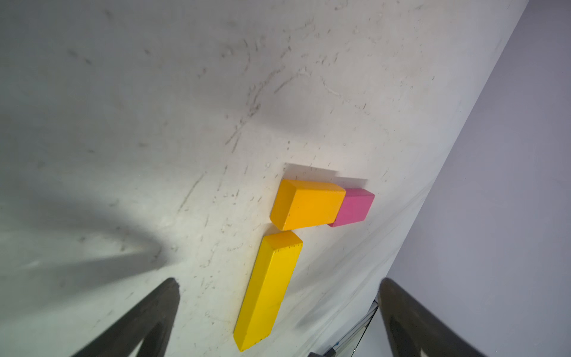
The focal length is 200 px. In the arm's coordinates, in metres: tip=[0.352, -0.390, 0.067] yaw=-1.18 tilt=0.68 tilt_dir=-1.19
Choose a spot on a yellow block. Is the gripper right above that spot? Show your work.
Yellow block: at (280, 248)
Spot straight below the gripper: (237, 235)
Gap right in the picture ≈ 0.023 m
Gap up in the picture ≈ -0.014 m
Picture right, in the arm's axes = (cos(yaw), sin(yaw)) = (cos(-1.18), sin(-1.18)) = (0.381, -0.925)
Picture up, in the arm's axes = (-sin(yaw), cos(yaw)) = (0.925, 0.381)
Move = gap right · picture right + gap up · picture up = 0.023 · (0.381, -0.925) + (-0.014) · (0.925, 0.381) = (-0.004, -0.027) m
New position = tip + move = (0.352, -0.390) + (-0.004, -0.027) = (0.348, -0.417) m
Length of the move = √((-0.004)² + (-0.027)²) = 0.027 m
Lined up (within 0.02 m)? 0.027 ≥ 0.02, so no
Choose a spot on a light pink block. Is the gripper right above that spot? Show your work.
Light pink block: at (357, 201)
Spot straight below the gripper: (237, 235)
Gap right in the picture ≈ 0.111 m
Gap up in the picture ≈ -0.014 m (as if seen from straight overhead; perspective puts the point's pixel above the landing spot)
Picture right, in the arm's axes = (cos(yaw), sin(yaw)) = (cos(-1.18), sin(-1.18)) = (0.381, -0.925)
Picture up, in the arm's axes = (-sin(yaw), cos(yaw)) = (0.925, 0.381)
Move = gap right · picture right + gap up · picture up = 0.111 · (0.381, -0.925) + (-0.014) · (0.925, 0.381) = (0.029, -0.108) m
New position = tip + move = (0.352, -0.390) + (0.029, -0.108) = (0.381, -0.498) m
Length of the move = √(0.029² + (-0.108)²) = 0.112 m
Lined up (within 0.02 m)? 0.112 ≥ 0.02, so no
